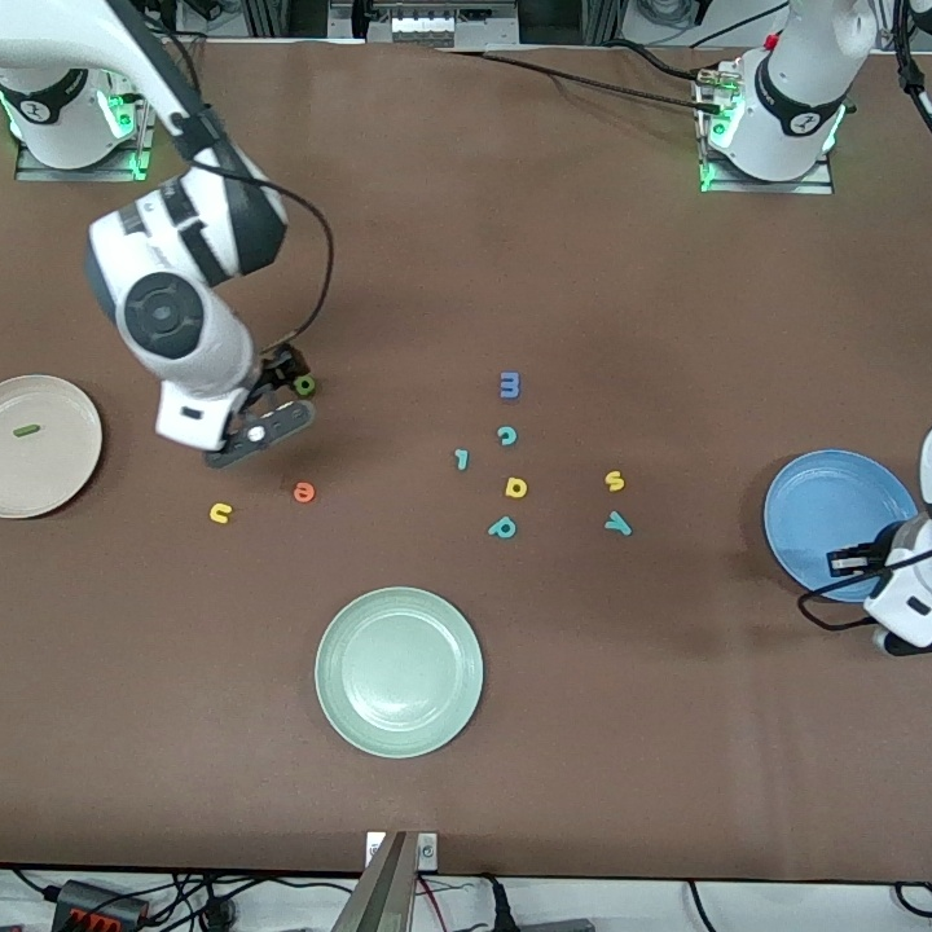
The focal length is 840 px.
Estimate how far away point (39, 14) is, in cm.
63.3
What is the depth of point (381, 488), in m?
1.109
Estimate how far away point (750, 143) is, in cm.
122.4
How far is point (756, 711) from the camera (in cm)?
100.4
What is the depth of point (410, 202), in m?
1.236
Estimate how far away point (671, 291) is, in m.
1.202
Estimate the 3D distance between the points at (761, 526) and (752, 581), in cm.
7.4
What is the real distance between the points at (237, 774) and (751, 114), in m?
1.115
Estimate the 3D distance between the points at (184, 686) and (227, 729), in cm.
7.5
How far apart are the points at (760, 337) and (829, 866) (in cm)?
66.8
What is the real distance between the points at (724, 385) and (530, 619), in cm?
42.6
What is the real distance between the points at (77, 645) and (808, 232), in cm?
115.4
